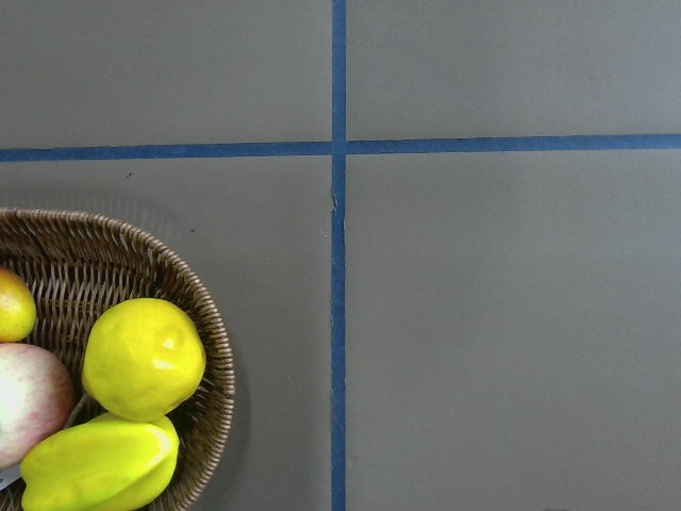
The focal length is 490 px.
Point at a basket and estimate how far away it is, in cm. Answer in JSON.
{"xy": [83, 263], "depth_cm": 36.1}
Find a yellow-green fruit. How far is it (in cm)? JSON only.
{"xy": [108, 463], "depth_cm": 29.9}
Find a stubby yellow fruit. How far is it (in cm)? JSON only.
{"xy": [145, 353], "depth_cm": 29.4}
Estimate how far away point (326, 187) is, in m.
0.362
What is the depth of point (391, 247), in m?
0.359
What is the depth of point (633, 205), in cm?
34.7
